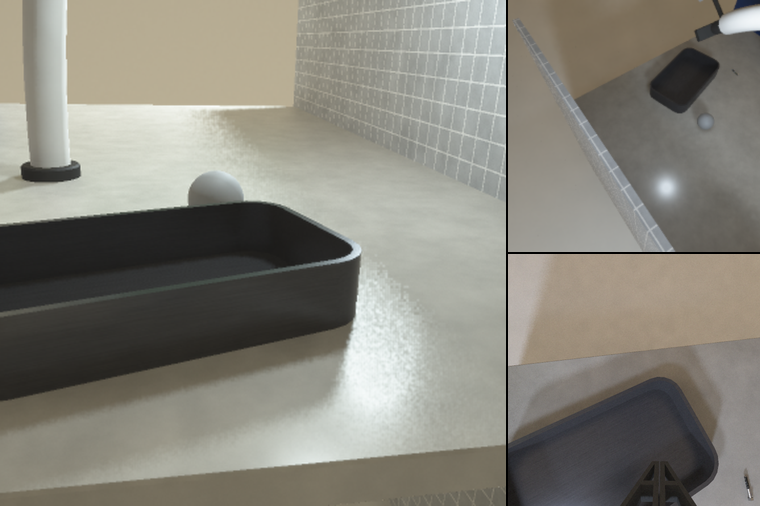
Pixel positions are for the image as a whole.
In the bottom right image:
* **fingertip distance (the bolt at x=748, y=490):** 0.322 metres.
